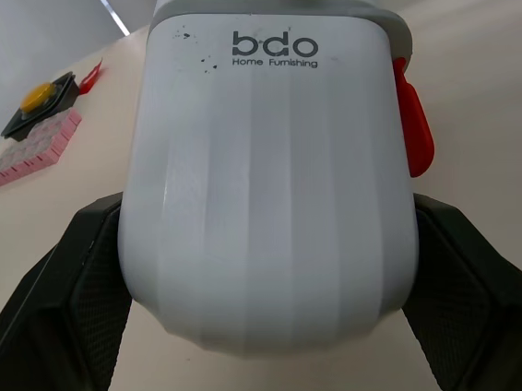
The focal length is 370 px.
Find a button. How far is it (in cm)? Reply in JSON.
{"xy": [36, 99], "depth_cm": 52.0}
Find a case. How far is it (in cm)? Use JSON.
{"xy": [267, 170], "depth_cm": 6.8}
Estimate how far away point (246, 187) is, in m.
0.067
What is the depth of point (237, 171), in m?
0.069
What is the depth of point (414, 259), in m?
0.068
